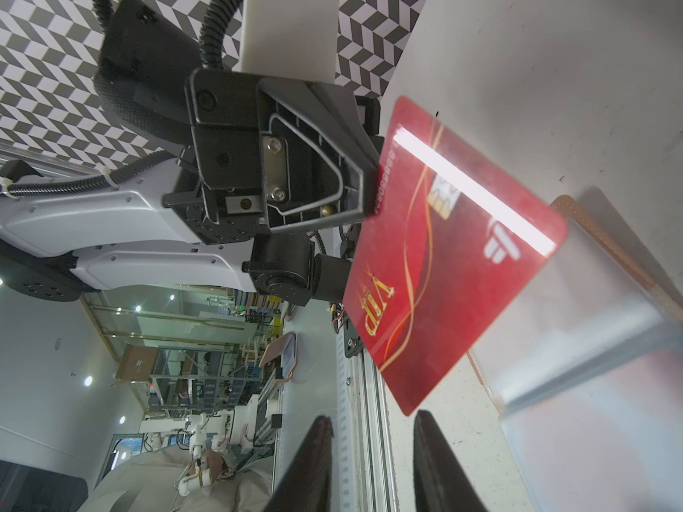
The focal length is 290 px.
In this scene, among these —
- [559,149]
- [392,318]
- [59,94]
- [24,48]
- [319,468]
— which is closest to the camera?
[319,468]

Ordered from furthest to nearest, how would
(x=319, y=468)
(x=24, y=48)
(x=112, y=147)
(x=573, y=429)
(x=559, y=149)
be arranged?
(x=112, y=147)
(x=24, y=48)
(x=559, y=149)
(x=573, y=429)
(x=319, y=468)

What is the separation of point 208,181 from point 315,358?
0.386 meters

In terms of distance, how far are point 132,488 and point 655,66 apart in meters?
1.168

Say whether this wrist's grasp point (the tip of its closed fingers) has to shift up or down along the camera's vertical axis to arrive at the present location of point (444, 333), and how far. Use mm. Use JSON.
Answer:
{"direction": "up", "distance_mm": 33}

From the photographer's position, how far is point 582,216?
0.489 feet

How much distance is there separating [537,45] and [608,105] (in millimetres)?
78

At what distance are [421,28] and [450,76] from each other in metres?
0.129

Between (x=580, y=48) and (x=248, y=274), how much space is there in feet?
1.060

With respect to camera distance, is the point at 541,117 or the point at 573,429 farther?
the point at 541,117

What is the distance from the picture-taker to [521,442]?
149mm

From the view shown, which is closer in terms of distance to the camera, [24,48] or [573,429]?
[573,429]

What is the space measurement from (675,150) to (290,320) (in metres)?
0.650

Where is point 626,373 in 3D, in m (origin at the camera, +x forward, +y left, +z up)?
(0.115, -0.120, -0.046)

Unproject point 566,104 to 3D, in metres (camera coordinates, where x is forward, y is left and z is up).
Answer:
(0.171, -0.135, 0.085)

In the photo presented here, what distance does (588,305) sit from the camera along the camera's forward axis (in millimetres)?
138

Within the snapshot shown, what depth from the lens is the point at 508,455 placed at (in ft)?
0.517

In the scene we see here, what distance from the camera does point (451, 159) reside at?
68mm

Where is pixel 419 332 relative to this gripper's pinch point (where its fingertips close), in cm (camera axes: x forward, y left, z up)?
(-0.4, -1.7, 3.2)

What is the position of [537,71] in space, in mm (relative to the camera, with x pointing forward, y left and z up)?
(195, -133, 117)

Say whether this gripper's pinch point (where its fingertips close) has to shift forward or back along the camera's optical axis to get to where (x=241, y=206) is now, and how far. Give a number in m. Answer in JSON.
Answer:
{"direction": "forward", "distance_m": 0.071}

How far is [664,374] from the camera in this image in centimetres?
10.4

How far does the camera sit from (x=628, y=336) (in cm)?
12.1

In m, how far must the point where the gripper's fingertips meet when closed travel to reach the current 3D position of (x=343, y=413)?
0.288

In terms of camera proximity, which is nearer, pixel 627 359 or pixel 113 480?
pixel 627 359

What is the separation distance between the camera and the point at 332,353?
0.418m

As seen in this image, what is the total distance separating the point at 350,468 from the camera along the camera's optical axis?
0.312 meters
